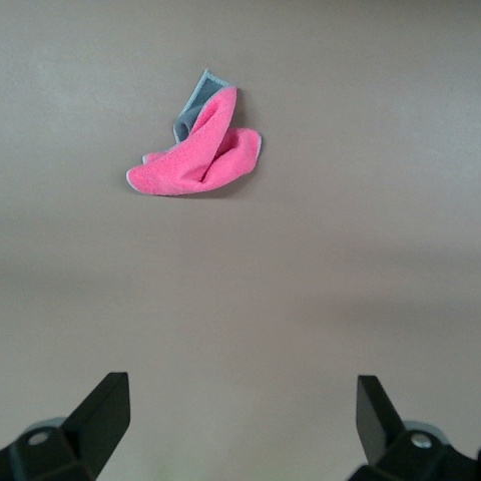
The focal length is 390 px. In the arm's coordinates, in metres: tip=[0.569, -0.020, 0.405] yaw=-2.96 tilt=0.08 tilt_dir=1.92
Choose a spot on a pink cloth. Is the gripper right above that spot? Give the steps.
Pink cloth: at (216, 154)
Spot straight below the gripper: (258, 230)
Error right in the picture ≈ -0.053 m
Error up in the picture ≈ 0.106 m
Picture right, in the arm's axes = (cos(yaw), sin(yaw)) = (cos(-2.96), sin(-2.96)) = (-0.984, -0.181)
Picture up, in the arm's axes = (-sin(yaw), cos(yaw)) = (0.181, -0.984)
Move = error right × picture right + error up × picture up = -0.053 × (-0.984, -0.181) + 0.106 × (0.181, -0.984) = (0.071, -0.095) m
Target = tip + move = (0.569, -0.020) + (0.071, -0.095) = (0.640, -0.115) m
Length of the move = √(0.071² + (-0.095)²) = 0.119 m
Lined up (within 0.02 m)? 0.119 ≥ 0.02, so no
